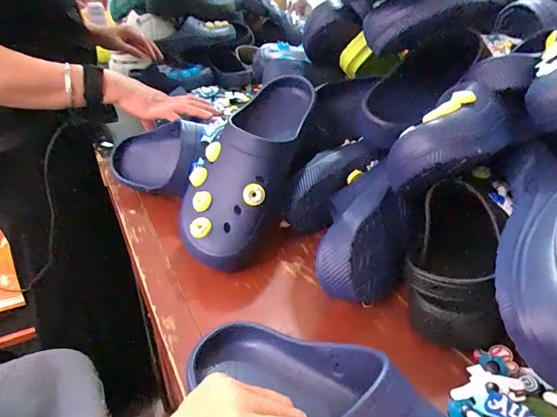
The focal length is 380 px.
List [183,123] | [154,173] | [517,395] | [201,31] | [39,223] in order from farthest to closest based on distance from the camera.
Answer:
[201,31] > [39,223] > [154,173] > [183,123] > [517,395]

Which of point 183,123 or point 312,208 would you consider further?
point 183,123

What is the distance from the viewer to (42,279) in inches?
38.68

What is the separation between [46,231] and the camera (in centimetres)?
93.1

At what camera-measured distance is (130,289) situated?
1.064 meters

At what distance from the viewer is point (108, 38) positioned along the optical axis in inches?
39.46

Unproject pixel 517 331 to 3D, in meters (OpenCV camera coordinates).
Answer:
(0.181, 0.093, 0.290)

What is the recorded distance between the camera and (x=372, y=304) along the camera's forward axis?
1.345 feet

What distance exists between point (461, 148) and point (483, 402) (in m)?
0.218

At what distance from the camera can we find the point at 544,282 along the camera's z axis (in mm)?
292

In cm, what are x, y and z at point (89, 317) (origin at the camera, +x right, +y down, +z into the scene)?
(-52.0, 29.9, 105.3)

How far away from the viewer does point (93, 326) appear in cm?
106.2

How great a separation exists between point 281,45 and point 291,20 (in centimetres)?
67.3

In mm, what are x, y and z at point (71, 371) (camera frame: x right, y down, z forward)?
(-421, 331, 777)

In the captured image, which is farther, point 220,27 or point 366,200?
point 220,27

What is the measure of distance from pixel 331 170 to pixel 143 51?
32.59 inches

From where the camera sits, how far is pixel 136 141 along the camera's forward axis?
634mm

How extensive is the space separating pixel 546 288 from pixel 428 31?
334 mm

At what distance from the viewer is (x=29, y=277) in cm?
97.3

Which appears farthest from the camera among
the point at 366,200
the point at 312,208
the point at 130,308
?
the point at 130,308

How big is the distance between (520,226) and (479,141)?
0.087 m

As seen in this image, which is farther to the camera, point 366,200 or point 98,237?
point 98,237
